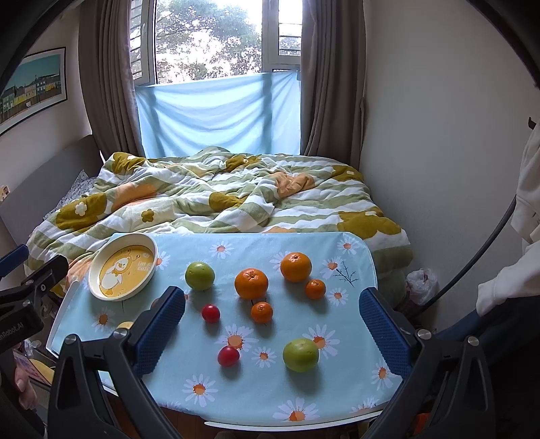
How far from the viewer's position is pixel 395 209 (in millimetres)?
953

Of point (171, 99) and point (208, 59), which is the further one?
point (171, 99)

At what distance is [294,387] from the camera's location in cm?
23.7

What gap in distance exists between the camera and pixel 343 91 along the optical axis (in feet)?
3.667

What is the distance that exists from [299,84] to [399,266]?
1385mm

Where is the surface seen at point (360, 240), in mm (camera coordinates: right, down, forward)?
(216, 23, 461)

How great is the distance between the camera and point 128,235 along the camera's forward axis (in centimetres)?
44.0

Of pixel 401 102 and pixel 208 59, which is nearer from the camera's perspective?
pixel 401 102

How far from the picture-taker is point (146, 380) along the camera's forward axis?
8.81 inches

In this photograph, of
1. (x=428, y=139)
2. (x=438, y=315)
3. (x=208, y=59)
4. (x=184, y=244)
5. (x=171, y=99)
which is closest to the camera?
(x=184, y=244)

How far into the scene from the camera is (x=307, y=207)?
35.48 inches

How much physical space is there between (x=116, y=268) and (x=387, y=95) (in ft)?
4.554

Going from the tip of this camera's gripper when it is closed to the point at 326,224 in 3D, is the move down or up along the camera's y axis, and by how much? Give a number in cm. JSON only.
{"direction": "up", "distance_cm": 6.0}

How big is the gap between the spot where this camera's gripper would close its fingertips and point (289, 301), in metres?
0.248

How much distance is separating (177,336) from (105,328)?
0.173 meters

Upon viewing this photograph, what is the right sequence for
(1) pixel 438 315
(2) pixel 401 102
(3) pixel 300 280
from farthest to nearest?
(2) pixel 401 102 → (1) pixel 438 315 → (3) pixel 300 280

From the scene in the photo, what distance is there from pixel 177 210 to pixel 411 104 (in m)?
1.191

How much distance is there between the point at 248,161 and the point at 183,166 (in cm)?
41.3

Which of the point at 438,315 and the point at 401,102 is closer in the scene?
the point at 438,315

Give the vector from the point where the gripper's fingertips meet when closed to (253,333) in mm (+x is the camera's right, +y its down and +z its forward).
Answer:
(-29, 133, 181)

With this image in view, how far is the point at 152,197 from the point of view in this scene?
0.935 m

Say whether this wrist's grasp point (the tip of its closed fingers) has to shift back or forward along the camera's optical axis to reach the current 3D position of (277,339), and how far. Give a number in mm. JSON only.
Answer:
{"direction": "forward", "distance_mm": 174}

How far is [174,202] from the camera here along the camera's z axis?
859 mm

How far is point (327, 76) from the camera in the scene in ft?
3.388

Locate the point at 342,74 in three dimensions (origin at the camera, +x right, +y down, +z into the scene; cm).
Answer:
(47.9, -104.1, 103.4)

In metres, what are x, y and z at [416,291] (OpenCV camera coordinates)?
(0.579, 0.243, 0.648)

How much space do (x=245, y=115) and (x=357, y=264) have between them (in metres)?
1.416
